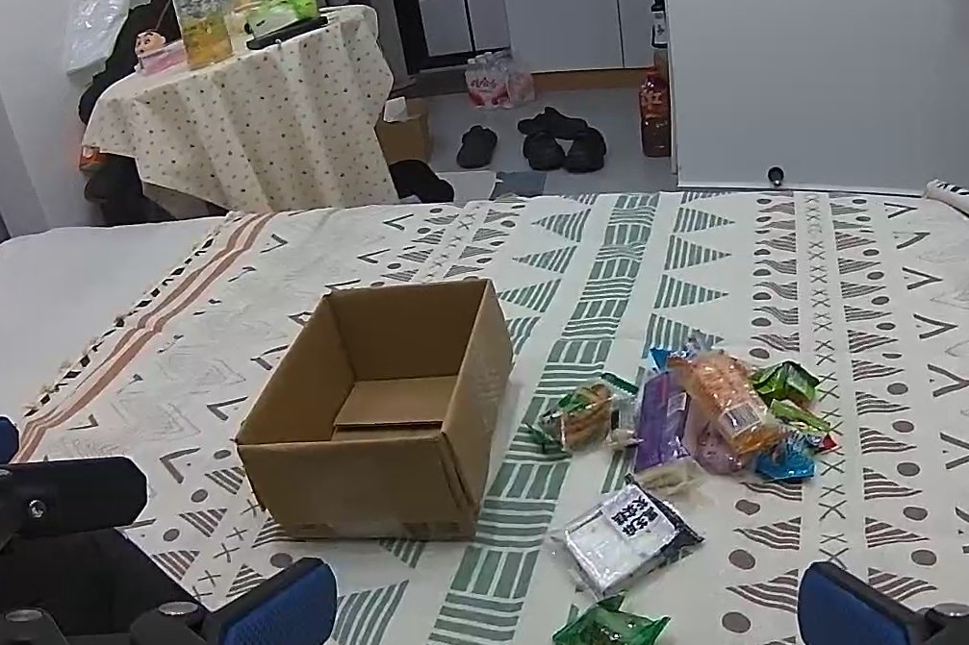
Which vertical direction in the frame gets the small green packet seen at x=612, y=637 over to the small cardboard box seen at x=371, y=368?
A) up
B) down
A) up
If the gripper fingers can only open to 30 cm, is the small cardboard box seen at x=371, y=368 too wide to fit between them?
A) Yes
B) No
B) No
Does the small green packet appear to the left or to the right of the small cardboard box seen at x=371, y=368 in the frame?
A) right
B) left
A) right
